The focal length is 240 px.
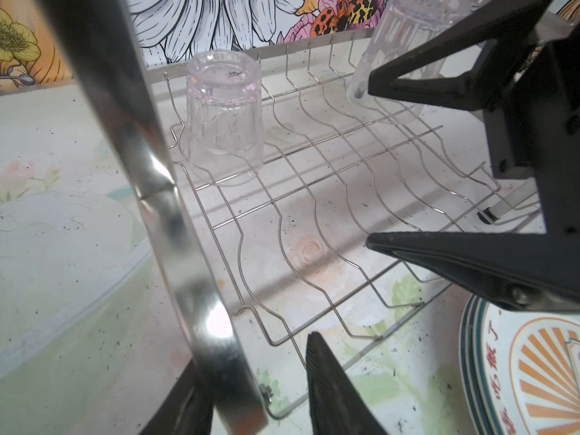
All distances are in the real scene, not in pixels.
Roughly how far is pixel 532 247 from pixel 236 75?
164 millimetres

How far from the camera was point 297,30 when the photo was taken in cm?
45.2

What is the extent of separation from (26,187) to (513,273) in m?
0.359

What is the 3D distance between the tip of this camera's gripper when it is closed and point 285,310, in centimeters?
11.6

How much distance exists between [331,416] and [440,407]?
184mm

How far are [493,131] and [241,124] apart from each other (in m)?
0.158

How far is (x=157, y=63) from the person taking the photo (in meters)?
0.361

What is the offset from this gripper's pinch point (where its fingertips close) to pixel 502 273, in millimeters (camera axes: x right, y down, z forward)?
(90, -28, 6)

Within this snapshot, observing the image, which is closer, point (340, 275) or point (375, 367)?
point (375, 367)

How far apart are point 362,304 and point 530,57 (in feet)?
0.606

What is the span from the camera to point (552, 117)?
13.3cm

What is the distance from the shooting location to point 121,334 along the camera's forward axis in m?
0.174

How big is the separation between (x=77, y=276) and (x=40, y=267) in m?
0.032

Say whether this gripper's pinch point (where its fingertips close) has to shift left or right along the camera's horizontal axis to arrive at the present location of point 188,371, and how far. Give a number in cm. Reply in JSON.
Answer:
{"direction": "left", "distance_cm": 1.9}

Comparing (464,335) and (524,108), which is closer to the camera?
(524,108)

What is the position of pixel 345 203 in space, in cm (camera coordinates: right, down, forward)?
(5.8, -1.4, 27.2)

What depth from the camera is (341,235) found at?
0.253 meters

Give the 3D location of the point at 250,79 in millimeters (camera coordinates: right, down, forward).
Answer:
(-27, -85, 155)

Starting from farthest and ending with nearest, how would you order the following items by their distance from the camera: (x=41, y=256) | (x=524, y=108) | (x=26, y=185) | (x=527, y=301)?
(x=26, y=185)
(x=41, y=256)
(x=524, y=108)
(x=527, y=301)

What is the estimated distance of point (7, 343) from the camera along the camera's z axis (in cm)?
15.5

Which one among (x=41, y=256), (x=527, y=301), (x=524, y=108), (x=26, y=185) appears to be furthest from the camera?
(x=26, y=185)

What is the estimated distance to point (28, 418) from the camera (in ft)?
0.466

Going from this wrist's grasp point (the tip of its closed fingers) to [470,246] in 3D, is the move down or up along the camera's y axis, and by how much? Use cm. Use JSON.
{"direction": "up", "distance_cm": 3.7}

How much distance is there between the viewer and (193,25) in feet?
1.148

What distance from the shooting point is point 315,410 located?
86 millimetres

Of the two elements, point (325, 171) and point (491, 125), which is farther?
point (325, 171)

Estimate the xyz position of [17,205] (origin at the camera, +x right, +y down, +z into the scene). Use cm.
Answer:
(-25.5, -1.0, 20.1)
